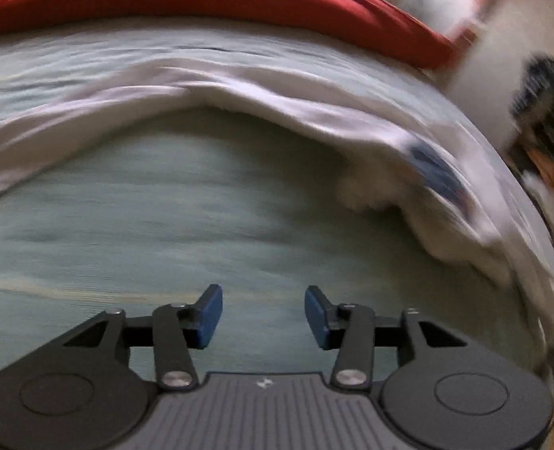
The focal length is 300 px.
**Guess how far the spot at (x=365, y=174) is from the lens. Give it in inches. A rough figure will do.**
About 10 inches

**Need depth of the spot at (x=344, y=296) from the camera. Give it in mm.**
About 205 millimeters

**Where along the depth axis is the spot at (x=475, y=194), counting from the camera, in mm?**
About 334 millimeters

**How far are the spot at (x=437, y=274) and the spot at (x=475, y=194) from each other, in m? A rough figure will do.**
About 0.17 meters

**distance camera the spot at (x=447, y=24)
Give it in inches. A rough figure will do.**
About 61 inches

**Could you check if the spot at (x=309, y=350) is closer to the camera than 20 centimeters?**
Yes

